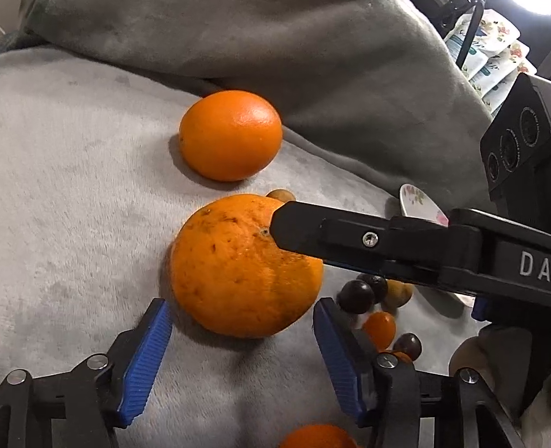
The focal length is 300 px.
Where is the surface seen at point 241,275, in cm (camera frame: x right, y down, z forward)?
(-1.3, 2.0, 11.3)

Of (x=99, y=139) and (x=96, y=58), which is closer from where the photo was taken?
(x=99, y=139)

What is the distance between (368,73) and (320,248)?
0.818 feet

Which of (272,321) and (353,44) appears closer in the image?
(272,321)

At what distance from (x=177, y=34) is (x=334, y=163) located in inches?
8.77

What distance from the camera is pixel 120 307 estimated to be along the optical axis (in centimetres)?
11.3

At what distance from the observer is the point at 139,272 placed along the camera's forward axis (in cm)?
12.9

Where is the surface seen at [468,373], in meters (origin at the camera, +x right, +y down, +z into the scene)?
(0.061, 0.045, 0.068)

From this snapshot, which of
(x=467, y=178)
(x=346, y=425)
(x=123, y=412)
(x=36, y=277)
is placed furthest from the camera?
(x=467, y=178)

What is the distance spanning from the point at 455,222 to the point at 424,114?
29.0 centimetres

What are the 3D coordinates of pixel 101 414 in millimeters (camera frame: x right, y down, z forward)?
(-40, 45, 50)

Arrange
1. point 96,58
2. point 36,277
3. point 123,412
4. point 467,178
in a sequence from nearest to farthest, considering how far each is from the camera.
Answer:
point 123,412
point 36,277
point 96,58
point 467,178

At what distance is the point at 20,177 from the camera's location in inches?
4.37

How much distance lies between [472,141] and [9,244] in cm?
48.5

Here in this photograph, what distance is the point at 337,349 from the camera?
8.8 cm

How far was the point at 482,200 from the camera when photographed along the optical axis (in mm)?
436

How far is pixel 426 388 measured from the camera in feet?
0.220

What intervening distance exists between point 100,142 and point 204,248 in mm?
111

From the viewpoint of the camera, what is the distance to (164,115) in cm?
21.0

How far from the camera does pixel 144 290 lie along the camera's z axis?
0.125 m

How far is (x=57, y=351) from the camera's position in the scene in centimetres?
8.4

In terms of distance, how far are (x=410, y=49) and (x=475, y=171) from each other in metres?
0.244

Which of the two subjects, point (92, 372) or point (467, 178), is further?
point (467, 178)
